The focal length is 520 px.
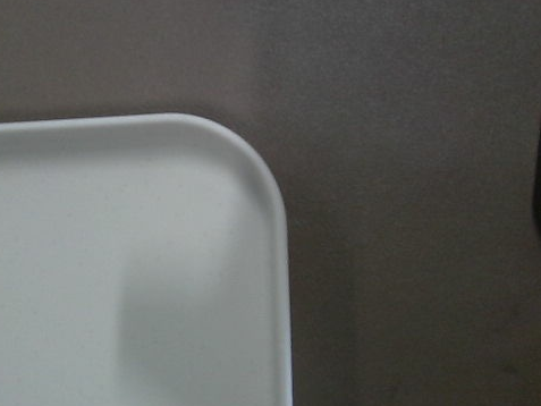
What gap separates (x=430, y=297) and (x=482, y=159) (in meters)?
0.04

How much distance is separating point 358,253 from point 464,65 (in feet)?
0.20

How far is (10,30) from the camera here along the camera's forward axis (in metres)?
0.17

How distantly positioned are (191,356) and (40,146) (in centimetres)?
8.2

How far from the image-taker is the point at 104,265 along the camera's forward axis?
0.16 meters

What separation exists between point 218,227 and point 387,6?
8.3cm

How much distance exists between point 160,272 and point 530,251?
0.11m

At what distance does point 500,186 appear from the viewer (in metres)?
0.15

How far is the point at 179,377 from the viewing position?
0.533 feet

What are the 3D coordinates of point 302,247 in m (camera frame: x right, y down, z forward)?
(0.009, 0.013, 0.156)

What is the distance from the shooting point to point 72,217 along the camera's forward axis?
6.47 inches

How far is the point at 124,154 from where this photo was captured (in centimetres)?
16.3

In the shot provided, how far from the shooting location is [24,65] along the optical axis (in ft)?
0.55

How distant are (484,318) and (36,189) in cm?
14.0

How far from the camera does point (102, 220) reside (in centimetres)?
16.4

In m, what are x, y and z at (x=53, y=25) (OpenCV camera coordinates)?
(-0.071, -0.058, 0.167)

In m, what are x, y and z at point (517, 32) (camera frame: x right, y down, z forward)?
(0.070, -0.049, 0.152)

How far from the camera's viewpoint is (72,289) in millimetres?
165
